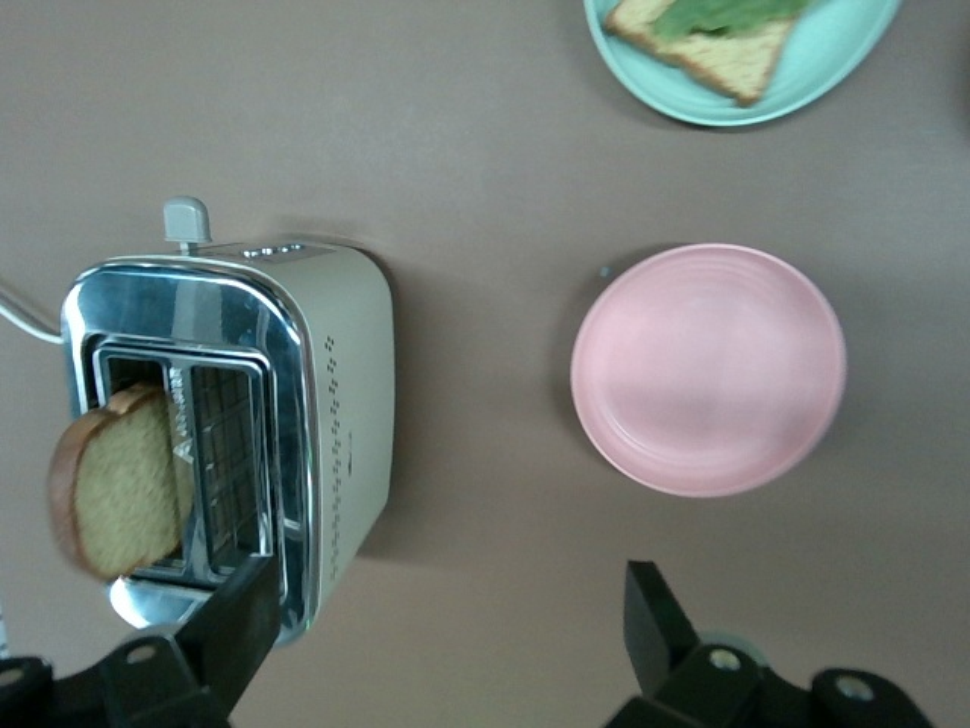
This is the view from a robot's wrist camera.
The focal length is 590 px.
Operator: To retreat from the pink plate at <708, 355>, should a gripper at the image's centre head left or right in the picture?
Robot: left
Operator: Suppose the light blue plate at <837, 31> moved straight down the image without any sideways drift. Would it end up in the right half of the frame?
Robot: yes
